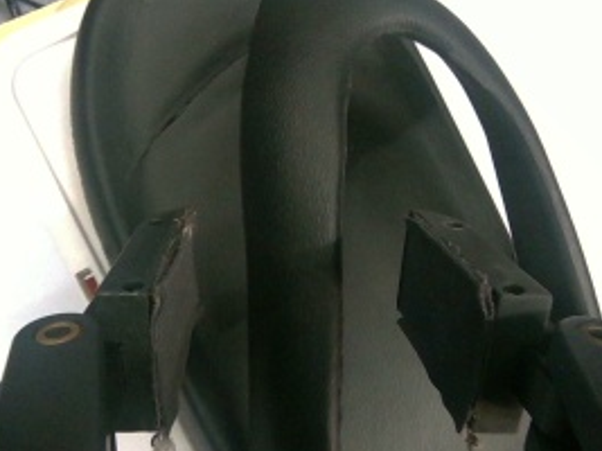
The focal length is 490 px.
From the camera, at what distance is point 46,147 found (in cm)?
15.1

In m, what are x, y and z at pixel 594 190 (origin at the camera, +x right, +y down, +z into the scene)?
(0.213, -0.026, 0.379)

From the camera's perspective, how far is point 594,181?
0.381 meters

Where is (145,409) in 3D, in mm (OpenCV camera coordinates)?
(-25, 29, 74)

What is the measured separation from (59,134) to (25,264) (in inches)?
7.52

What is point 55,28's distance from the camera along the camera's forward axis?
158 millimetres

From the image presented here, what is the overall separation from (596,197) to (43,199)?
37.6cm

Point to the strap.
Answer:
(296, 131)

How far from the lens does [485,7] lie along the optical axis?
39.2 centimetres

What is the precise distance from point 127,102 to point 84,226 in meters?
0.044

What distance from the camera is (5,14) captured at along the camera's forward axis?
97.8cm

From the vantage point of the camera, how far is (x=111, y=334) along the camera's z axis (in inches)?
2.83

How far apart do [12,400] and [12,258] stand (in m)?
0.294

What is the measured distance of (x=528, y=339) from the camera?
0.079 m

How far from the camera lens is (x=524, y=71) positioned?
0.387 m
